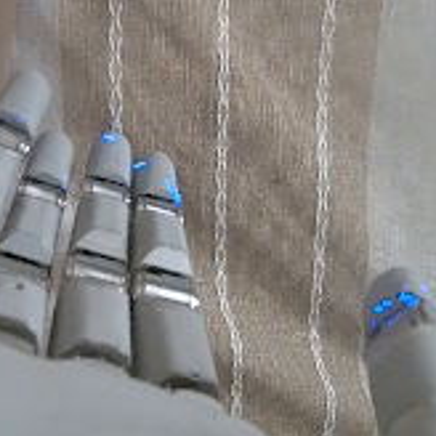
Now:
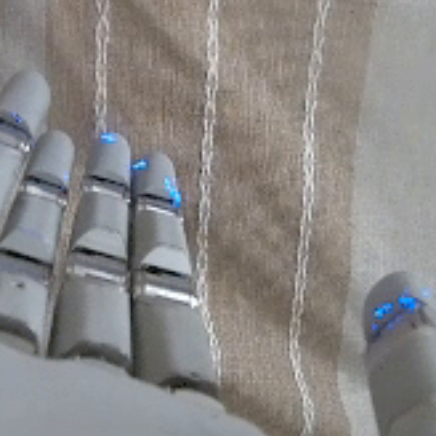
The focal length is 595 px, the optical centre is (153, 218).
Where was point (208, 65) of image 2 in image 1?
[220, 60]
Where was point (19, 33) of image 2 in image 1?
[34, 37]
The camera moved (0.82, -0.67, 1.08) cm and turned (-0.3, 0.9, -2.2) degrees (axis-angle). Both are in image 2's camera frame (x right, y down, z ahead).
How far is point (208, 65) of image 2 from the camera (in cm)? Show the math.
Same point in image 1: (220, 60)
Lens distortion: small, but non-square pixels can throw off triangulation
Depth ~ 56.1 cm
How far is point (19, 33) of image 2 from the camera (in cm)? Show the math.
Same point in image 1: (34, 37)
Lens distortion: small, but non-square pixels can throw off triangulation
Depth ~ 53.9 cm
